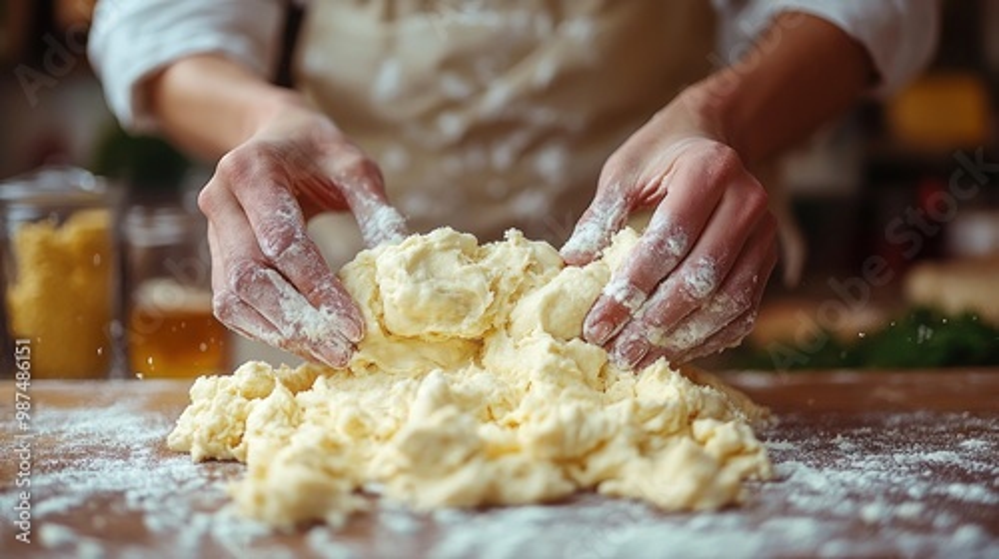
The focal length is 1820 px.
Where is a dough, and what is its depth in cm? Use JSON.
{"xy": [474, 398], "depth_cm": 88.0}
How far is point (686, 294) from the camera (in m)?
0.920
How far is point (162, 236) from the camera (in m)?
1.340
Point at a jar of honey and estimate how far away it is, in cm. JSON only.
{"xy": [170, 294], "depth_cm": 132.5}
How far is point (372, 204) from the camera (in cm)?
101.2
